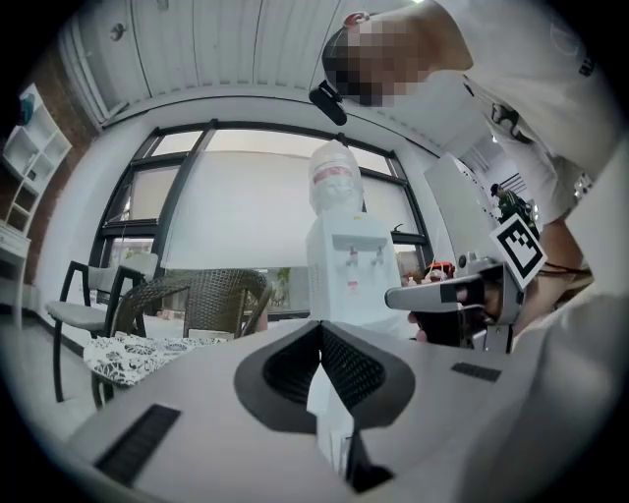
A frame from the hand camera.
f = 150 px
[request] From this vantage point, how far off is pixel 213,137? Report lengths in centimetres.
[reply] 130.8
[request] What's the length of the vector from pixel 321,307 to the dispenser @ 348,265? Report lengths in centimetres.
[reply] 17.1
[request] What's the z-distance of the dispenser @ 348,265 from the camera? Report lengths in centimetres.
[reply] 50.5
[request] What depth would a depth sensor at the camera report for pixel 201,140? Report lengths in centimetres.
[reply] 113.5
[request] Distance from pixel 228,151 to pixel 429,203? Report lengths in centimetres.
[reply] 234.6
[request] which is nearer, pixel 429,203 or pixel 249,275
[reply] pixel 249,275
